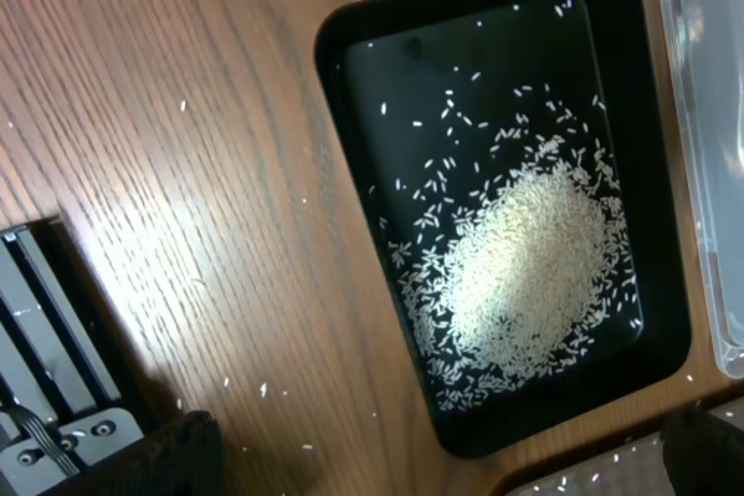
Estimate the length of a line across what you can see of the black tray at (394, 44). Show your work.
Physical size ≈ 18.9 cm
Edges: (375, 243), (663, 149)
Size in pixels = √((663 − 375)² + (243 − 149)²) = 303 px
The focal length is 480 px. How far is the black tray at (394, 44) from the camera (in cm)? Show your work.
Depth = focal length × physical size / size in pixels = 480 × 18.9 / 303 = 29.9 cm
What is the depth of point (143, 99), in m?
0.257
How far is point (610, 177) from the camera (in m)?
0.327
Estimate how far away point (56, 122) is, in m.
0.250
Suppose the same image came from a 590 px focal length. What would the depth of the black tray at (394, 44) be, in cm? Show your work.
Depth = focal length × physical size / size in pixels = 590 × 18.9 / 303 = 36.8 cm
